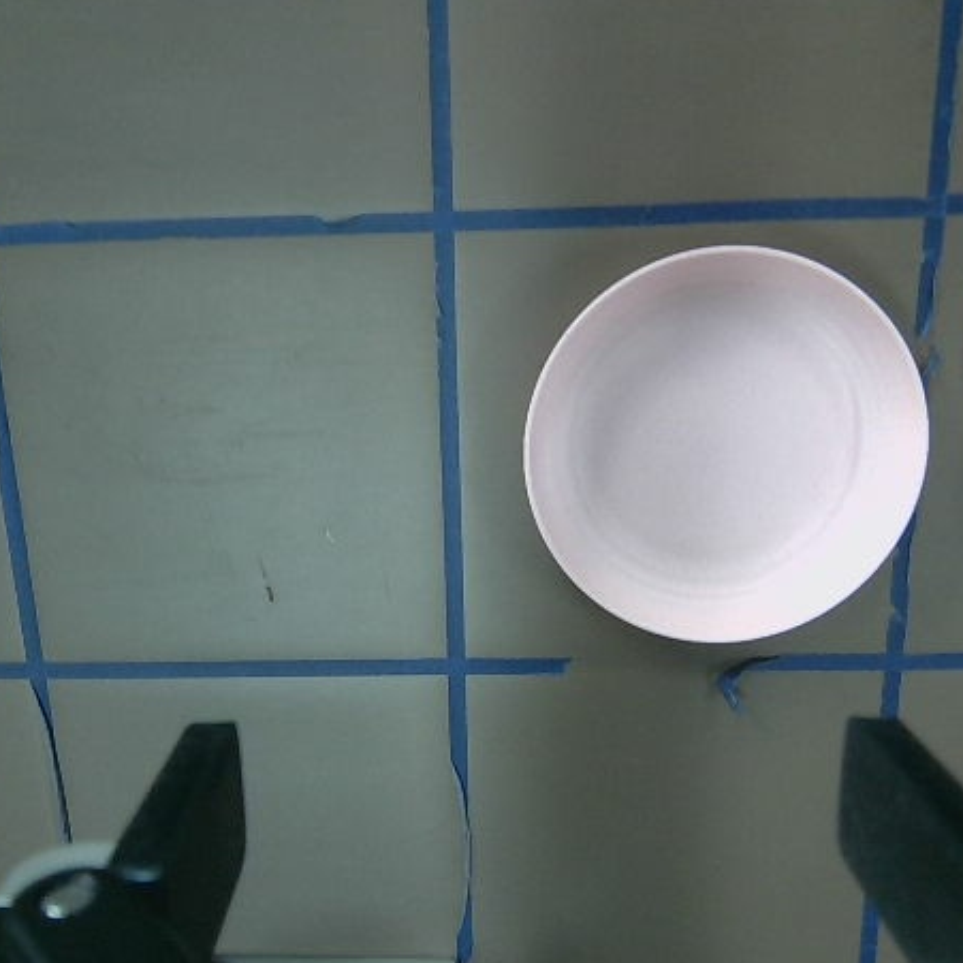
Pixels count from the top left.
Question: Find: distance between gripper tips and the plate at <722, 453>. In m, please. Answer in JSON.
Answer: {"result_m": 0.376}

